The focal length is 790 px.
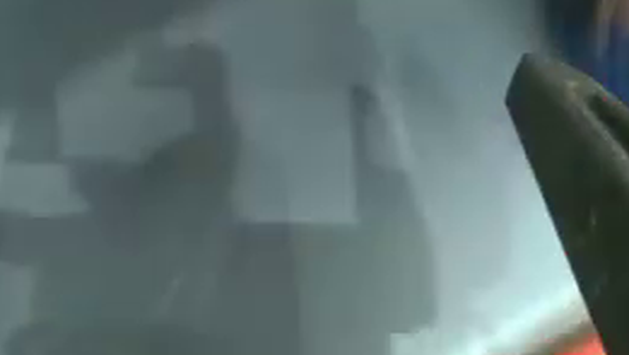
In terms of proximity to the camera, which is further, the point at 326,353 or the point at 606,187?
the point at 326,353

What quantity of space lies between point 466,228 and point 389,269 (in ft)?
0.074

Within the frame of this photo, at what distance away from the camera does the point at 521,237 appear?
21.5cm

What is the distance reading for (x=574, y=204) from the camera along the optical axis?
118 mm

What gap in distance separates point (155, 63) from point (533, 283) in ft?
0.372

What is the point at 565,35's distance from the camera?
9.05 inches

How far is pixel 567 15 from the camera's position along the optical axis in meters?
0.232

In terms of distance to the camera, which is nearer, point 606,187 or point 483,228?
point 606,187

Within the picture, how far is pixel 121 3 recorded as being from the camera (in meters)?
0.221

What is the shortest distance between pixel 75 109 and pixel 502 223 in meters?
0.117

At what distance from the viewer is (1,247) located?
0.202m

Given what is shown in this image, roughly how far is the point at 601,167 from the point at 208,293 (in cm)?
11.7

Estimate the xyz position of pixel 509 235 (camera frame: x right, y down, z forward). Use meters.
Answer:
(0.047, 0.014, 0.215)

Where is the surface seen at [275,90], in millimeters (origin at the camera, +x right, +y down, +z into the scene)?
(-11, -24, 219)

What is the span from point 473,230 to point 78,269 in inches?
4.03

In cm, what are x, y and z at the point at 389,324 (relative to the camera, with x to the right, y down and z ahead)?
(1.7, 3.6, 20.6)

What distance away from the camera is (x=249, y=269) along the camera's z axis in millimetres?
206

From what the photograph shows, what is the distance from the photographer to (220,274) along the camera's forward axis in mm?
205

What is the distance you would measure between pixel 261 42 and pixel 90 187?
0.207 feet

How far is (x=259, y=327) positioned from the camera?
20.3 cm
